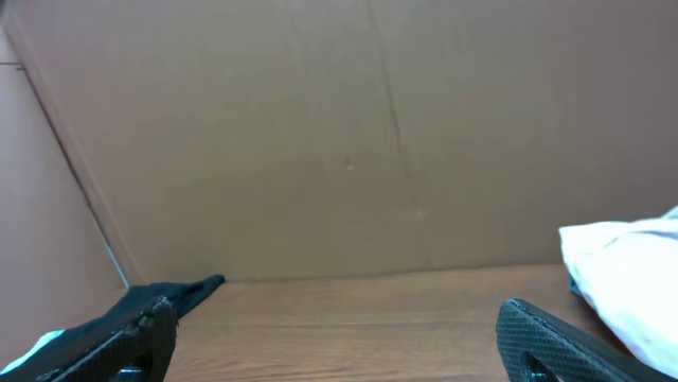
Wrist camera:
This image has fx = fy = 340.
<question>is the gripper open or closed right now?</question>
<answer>it's open, with the two fingers far apart.</answer>
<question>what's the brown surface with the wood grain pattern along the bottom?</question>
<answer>a wooden tabletop</answer>
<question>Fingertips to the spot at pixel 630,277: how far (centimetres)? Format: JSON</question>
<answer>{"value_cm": 41.3}</answer>
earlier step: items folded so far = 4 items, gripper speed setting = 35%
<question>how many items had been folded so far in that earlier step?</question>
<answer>4 items</answer>
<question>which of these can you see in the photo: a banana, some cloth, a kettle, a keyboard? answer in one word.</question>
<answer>cloth</answer>
